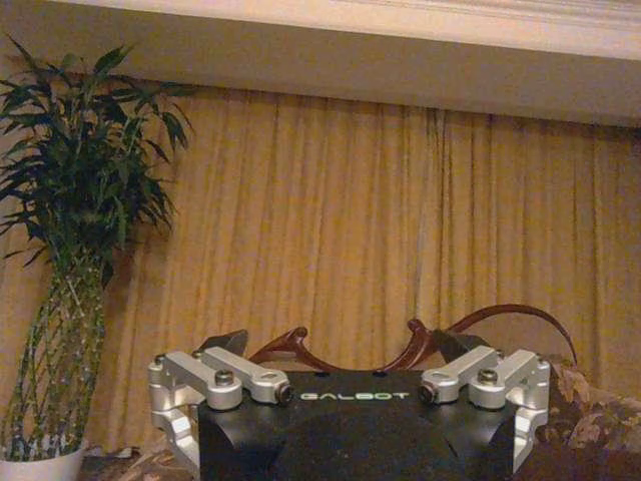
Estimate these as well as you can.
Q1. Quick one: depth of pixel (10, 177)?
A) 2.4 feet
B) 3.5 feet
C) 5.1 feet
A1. C

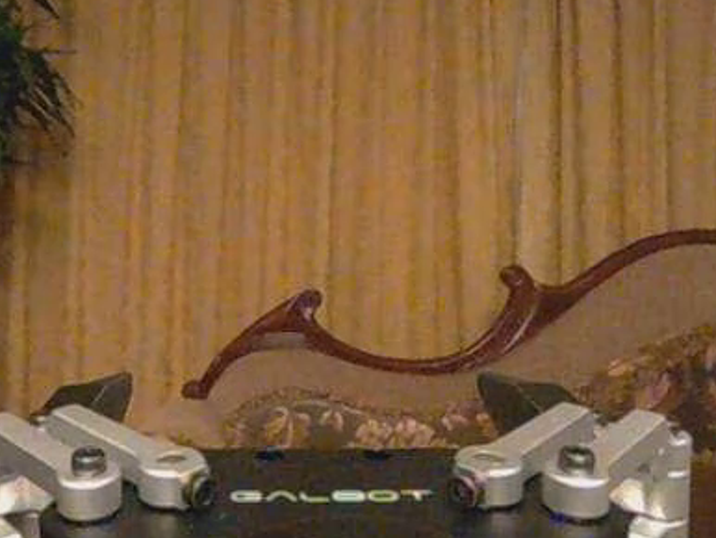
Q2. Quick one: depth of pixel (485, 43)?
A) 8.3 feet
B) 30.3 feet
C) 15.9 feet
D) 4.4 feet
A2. A

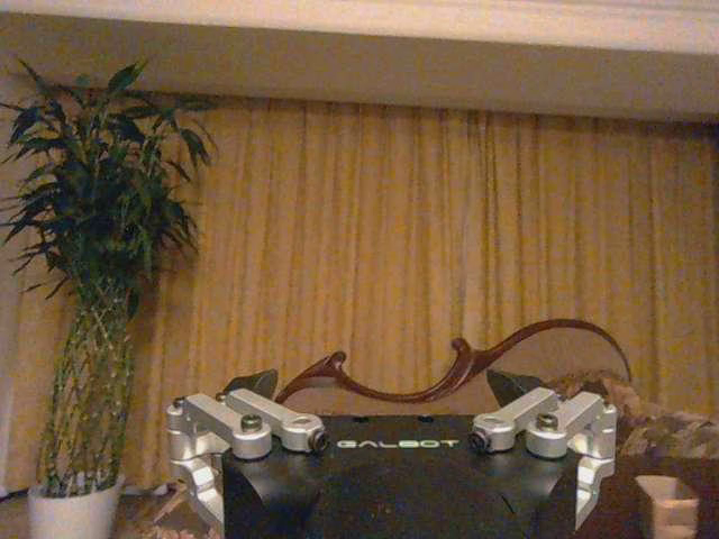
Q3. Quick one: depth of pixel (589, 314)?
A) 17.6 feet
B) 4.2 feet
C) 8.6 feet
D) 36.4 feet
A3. C

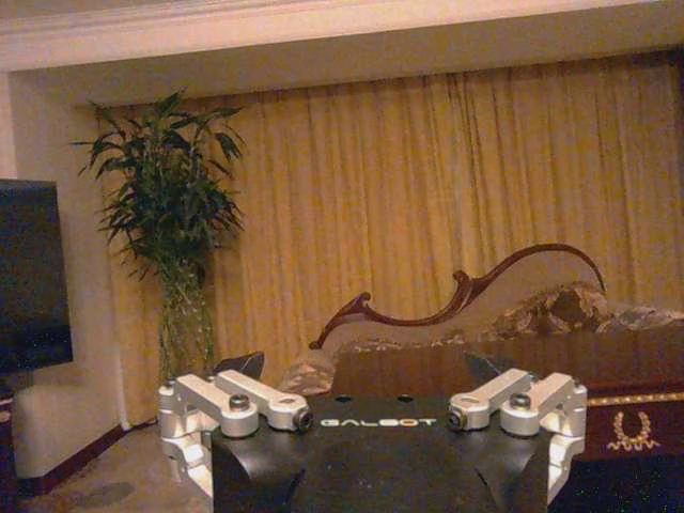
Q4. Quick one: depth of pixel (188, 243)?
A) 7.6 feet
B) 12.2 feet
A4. A

